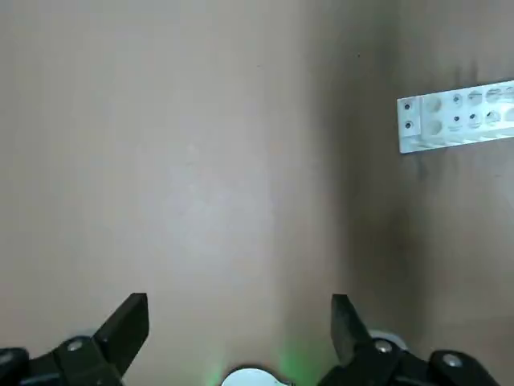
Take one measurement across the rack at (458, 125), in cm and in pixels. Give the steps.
Physical span ≈ 9.8 cm
Opposite edges: (452, 90), (460, 143)
Span in pixels = sqrt((460 - 452)^2 + (143 - 90)^2) = 54 px
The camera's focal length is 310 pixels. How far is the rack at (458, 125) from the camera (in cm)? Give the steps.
Distance = focal length * physical span / span in pixels = 310 * 9.8 / 54 = 56.3 cm
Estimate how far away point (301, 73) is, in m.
0.56
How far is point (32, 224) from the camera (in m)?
0.65
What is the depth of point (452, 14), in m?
0.53
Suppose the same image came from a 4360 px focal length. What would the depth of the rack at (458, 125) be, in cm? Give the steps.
Distance = focal length * physical span / span in pixels = 4360 * 9.8 / 54 = 791.3 cm
